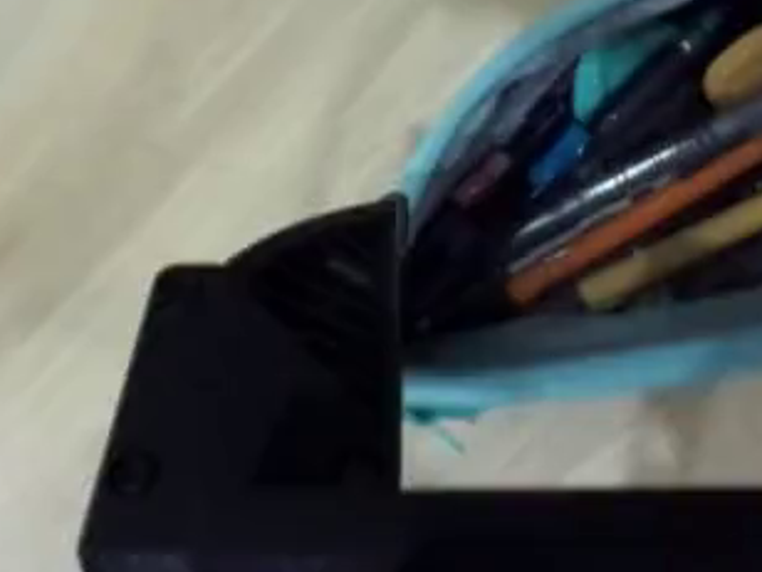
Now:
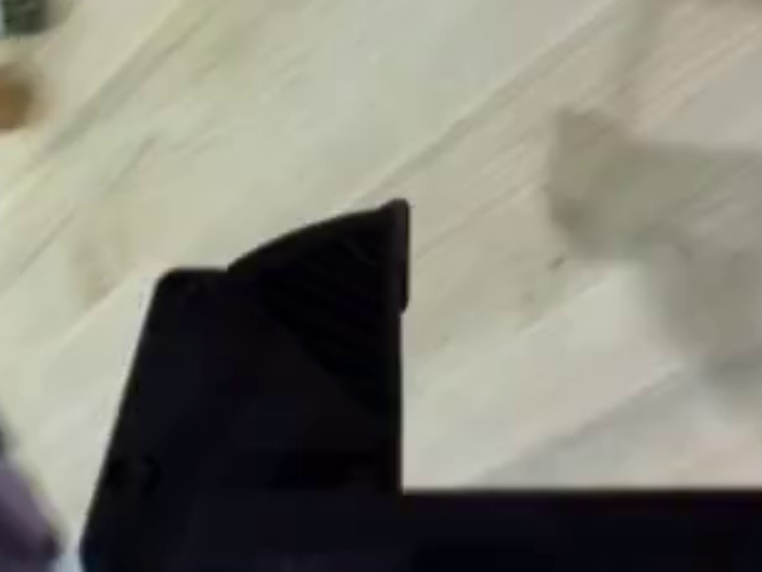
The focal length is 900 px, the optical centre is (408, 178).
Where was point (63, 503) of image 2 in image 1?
out of view
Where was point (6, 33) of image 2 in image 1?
out of view
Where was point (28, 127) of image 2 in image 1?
out of view
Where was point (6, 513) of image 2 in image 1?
out of view
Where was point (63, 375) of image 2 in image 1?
out of view
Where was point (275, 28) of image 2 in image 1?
out of view
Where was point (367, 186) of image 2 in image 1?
out of view
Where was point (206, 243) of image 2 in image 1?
out of view
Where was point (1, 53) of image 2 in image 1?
out of view
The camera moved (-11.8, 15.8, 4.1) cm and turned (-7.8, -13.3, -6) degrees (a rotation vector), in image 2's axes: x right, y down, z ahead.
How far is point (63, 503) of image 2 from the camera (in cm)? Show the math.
Match in image 1: out of view, so can't triangulate
Estimated depth ≈ 54.9 cm
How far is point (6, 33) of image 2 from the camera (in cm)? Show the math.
Match in image 1: out of view, so can't triangulate
Estimated depth ≈ 50.1 cm
